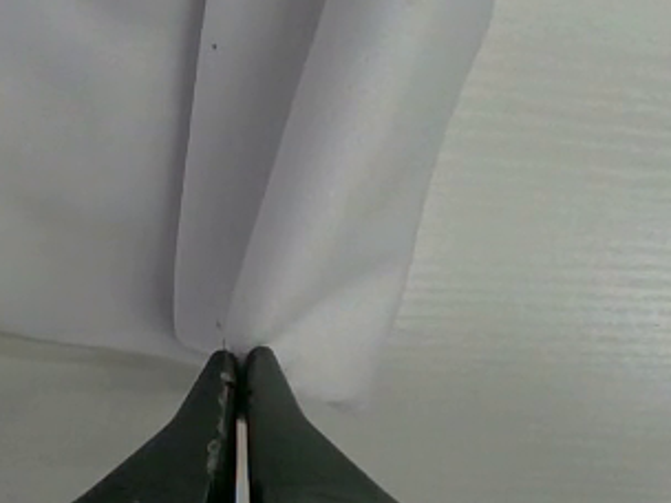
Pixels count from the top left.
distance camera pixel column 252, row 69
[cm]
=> ~17.3 cm
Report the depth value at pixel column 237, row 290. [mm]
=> ~175 mm
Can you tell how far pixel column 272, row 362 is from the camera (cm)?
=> ~13.9 cm
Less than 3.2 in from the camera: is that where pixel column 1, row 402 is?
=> no
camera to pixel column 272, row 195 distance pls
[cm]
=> ~17.0 cm
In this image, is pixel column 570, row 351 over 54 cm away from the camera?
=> no
